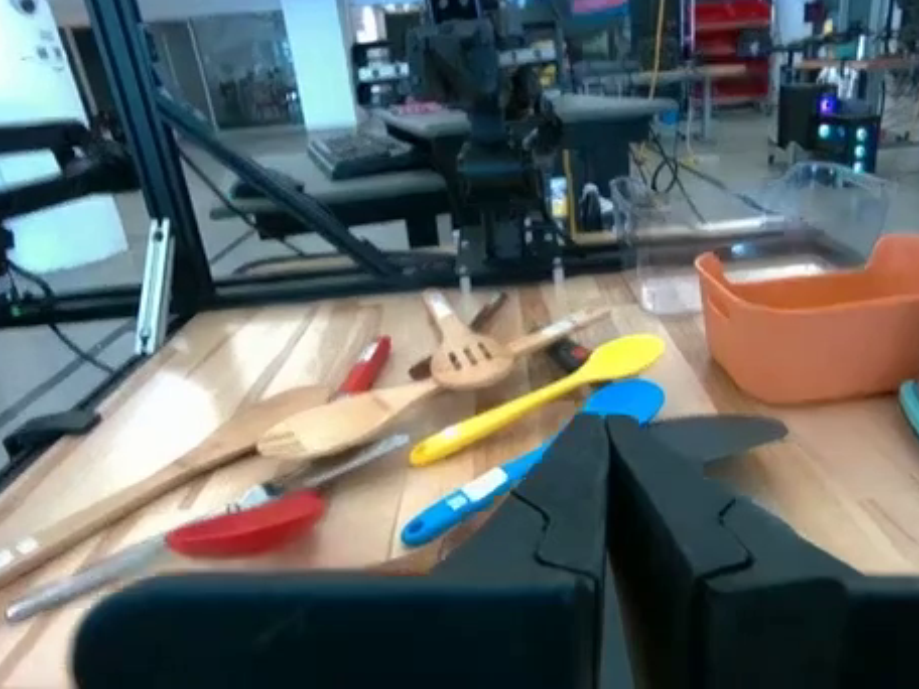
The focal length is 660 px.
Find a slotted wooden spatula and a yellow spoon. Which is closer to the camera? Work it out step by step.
Slotted wooden spatula: at (337, 426), depth ≈ 43.9 cm
Yellow spoon: at (625, 355), depth ≈ 48.5 cm
Compare the depths: 43.9 < 48.5
Closer to the camera: slotted wooden spatula
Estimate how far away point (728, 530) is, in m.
0.065
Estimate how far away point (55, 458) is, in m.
0.472
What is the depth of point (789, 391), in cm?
45.9
